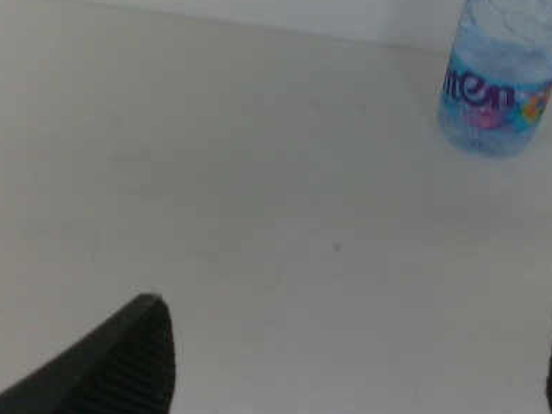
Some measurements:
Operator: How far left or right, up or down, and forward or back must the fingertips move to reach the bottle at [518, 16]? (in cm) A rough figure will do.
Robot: right: 10 centimetres, up: 3 centimetres, forward: 26 centimetres
